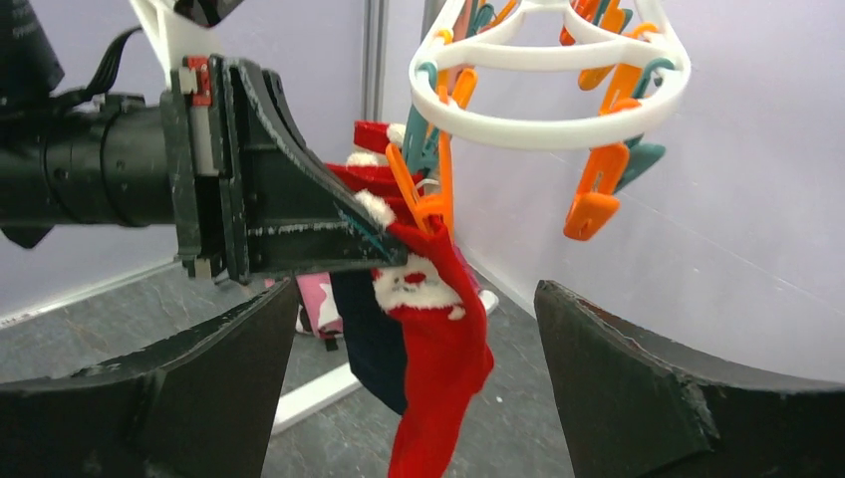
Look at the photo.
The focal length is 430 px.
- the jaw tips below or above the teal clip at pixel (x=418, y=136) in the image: Below
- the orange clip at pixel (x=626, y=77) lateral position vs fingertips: Right: 10cm
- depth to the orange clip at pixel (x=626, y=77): 21cm
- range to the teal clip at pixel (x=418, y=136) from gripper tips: 9cm
